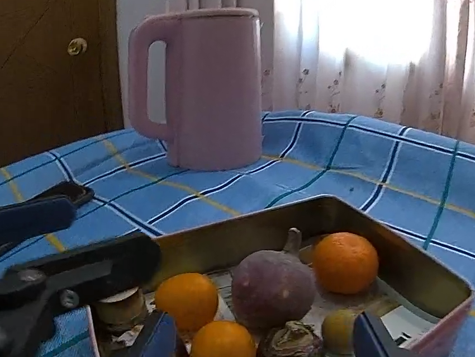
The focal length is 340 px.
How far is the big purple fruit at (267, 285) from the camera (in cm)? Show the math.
True size ≈ 5.0 cm
Opposite edges: (231, 301), (310, 267)
Size in the image = √((310 − 231)² + (301 − 267)²) = 86 px
Distance = focal length × true size ÷ size in the image = 340 × 5.0 ÷ 86 = 19.8 cm
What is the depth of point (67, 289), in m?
0.083
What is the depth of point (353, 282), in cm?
22.3
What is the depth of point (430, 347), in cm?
15.4
